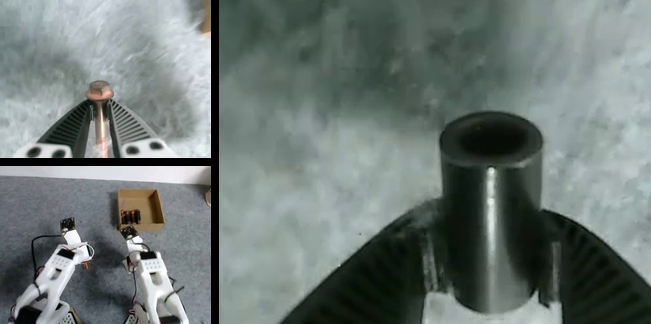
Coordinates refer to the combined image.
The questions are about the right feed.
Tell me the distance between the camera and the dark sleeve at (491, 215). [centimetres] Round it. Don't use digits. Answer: eleven centimetres
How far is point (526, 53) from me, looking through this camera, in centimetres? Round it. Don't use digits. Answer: fifteen centimetres
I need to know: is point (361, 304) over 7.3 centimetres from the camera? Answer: yes
